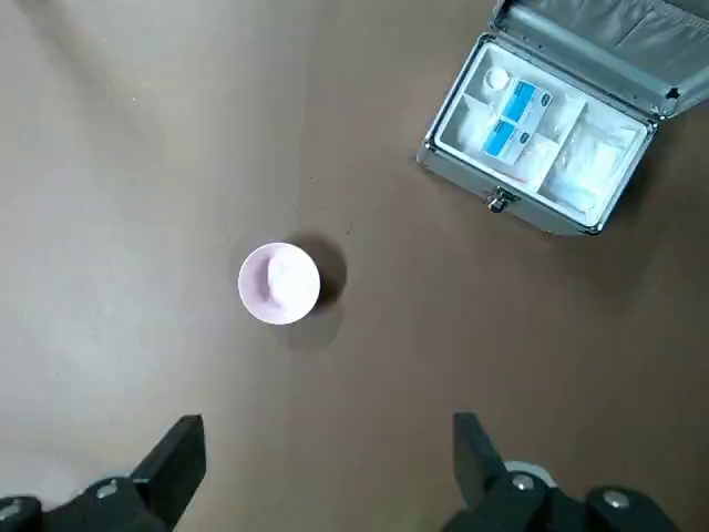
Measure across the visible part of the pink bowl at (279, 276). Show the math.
Actual size ≈ 12.0 cm
Opposite edges: (279, 243), (279, 324)
Size in pixels = 324 − 243 = 81 px
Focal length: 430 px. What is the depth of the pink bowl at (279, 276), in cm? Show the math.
Depth = focal length × actual size ÷ size in pixels = 430 × 12.0 ÷ 81 = 63.7 cm
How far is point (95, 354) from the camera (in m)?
0.681
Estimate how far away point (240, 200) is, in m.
0.662
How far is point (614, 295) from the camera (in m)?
0.654
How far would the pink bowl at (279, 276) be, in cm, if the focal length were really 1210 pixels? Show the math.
Depth = focal length × actual size ÷ size in pixels = 1210 × 12.0 ÷ 81 = 179.3 cm
